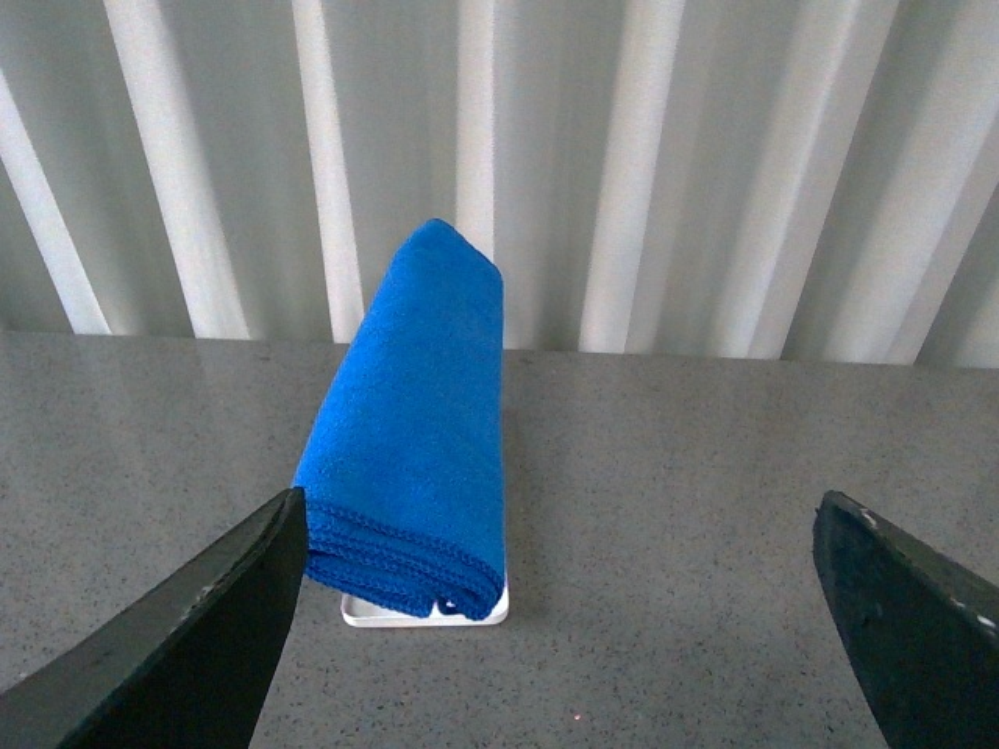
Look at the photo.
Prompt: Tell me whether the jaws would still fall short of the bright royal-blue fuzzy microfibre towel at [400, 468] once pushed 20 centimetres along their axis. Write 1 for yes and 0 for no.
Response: 0

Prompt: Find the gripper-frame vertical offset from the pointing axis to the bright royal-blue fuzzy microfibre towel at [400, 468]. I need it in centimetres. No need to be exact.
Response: down: 10

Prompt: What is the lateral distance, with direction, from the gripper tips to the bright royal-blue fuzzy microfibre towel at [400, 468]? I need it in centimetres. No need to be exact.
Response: left: 5

